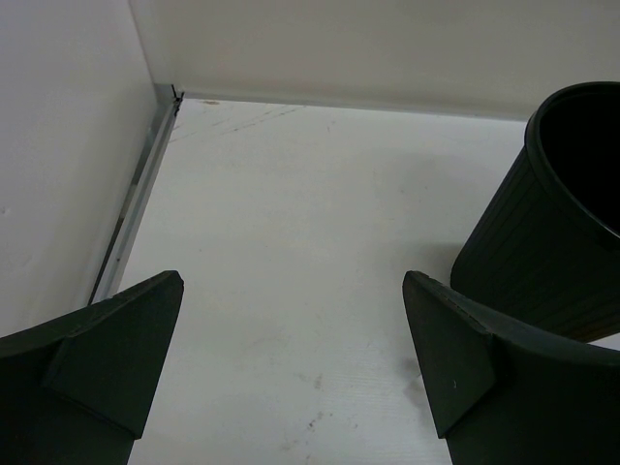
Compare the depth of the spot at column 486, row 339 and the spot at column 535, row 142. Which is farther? spot at column 535, row 142
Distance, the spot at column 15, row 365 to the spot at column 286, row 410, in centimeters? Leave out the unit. 43.6
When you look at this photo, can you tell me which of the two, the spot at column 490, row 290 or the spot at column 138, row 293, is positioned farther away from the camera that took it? spot at column 490, row 290
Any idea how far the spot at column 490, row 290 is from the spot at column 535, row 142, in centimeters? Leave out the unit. 19.2
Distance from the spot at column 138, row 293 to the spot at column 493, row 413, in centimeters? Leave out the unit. 9.8
